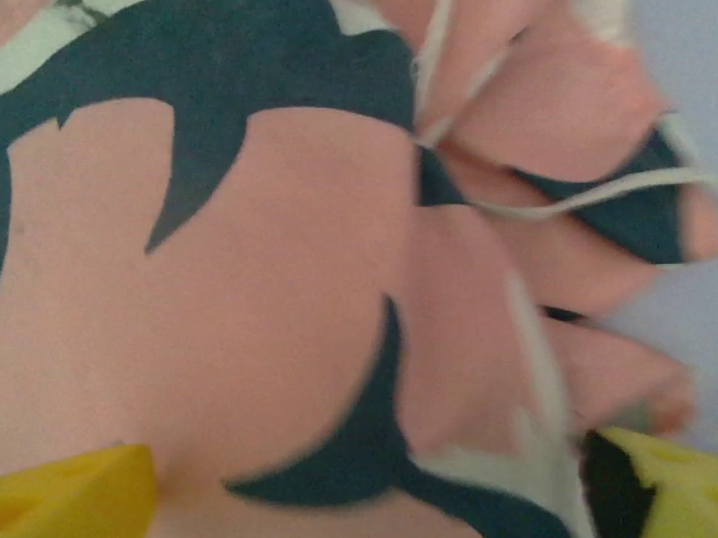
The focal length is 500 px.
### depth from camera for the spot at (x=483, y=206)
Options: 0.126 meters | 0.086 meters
0.126 meters

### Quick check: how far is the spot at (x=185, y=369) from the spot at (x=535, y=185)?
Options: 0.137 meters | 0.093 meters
0.093 meters

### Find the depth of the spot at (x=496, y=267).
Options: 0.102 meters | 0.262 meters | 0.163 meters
0.102 meters

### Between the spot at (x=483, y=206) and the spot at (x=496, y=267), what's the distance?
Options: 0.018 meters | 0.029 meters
0.029 meters

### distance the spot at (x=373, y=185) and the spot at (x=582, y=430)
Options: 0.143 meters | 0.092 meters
0.092 meters

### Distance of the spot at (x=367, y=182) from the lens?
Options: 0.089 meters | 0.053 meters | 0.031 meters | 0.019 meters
0.089 meters

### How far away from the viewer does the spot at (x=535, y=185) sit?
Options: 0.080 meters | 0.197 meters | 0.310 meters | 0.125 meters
0.125 meters

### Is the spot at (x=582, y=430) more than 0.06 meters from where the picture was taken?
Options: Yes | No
Yes

